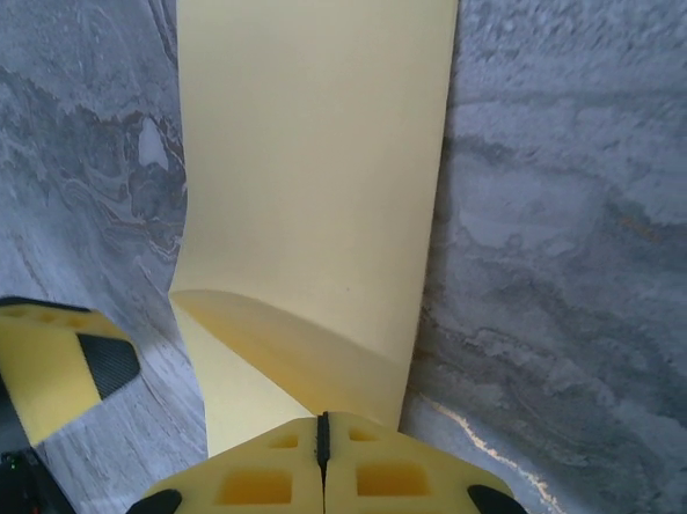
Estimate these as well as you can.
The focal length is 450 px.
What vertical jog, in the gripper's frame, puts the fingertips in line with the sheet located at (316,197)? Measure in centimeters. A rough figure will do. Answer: 4 centimeters up
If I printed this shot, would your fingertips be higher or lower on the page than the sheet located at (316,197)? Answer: lower
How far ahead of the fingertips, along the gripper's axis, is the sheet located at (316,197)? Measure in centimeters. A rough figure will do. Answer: 4 centimeters
